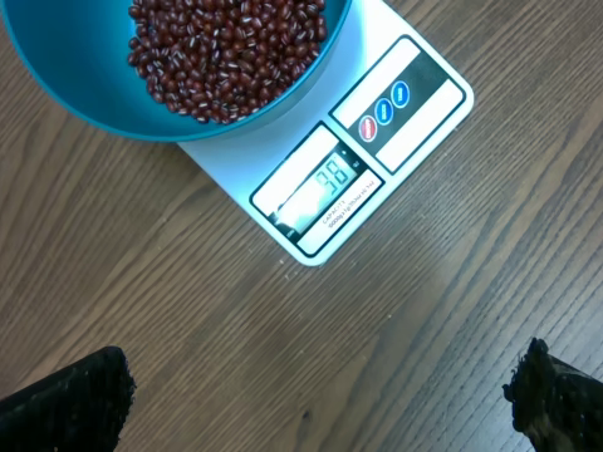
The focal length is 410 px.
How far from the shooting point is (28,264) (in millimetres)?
307

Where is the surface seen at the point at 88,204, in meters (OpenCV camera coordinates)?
(-0.151, -0.016, 0.300)

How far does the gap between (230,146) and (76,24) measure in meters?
0.103

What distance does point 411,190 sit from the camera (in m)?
0.262

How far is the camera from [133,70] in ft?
0.812

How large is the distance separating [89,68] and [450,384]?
0.283m

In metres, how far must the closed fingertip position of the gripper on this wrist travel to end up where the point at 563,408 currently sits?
0.050

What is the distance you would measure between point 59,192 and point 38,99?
70 mm

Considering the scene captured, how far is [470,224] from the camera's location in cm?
25.6

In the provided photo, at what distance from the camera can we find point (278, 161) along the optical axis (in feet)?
0.841

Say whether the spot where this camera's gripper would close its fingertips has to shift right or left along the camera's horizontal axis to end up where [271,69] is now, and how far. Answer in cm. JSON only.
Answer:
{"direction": "left", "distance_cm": 2.2}

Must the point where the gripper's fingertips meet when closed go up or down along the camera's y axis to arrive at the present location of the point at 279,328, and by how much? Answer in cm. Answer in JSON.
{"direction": "down", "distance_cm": 3.5}

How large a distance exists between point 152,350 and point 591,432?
0.275 metres

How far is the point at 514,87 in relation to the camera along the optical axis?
0.252m

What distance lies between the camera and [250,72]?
22.6cm

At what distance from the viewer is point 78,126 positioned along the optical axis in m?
0.302

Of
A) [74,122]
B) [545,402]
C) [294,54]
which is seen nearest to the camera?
[545,402]

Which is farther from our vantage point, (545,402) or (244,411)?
(244,411)

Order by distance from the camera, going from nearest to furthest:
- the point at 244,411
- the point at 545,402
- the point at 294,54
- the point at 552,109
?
the point at 545,402 → the point at 294,54 → the point at 552,109 → the point at 244,411

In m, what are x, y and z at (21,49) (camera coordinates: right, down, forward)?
(-0.127, -0.081, 0.194)

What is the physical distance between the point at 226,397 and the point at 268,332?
0.054 meters

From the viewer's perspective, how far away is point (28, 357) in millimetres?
306

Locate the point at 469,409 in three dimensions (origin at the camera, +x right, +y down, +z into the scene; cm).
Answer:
(10.8, 11.8, 25.4)

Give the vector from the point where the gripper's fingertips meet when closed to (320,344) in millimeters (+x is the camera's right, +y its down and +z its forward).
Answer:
(7, 45, 176)

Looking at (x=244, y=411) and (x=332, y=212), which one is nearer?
(x=332, y=212)

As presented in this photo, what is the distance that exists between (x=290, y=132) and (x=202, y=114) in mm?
53
